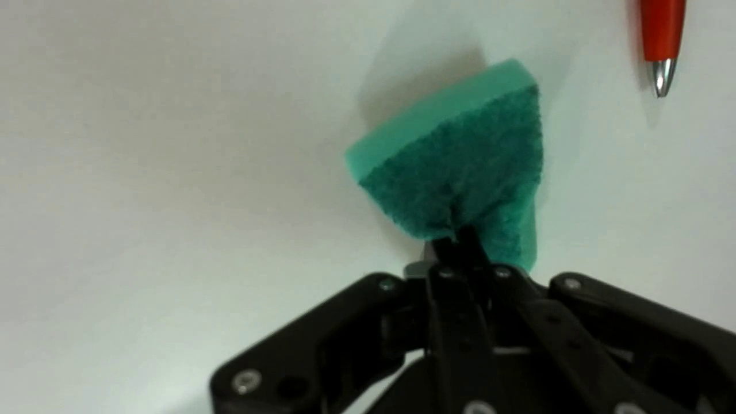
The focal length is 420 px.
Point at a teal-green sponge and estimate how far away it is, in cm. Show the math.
Pixel: (478, 156)
Edge pixels: (347, 152), (543, 167)
Span in pixels = √((543 − 347)² + (167 − 152)²) = 197 px
Real span ≈ 6.9 cm
Distance from the camera = focal length × real span ÷ span in pixels = 420 × 6.9 ÷ 197 = 14.7 cm
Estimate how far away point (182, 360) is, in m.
0.185
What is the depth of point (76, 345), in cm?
17.2
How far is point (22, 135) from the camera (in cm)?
13.4
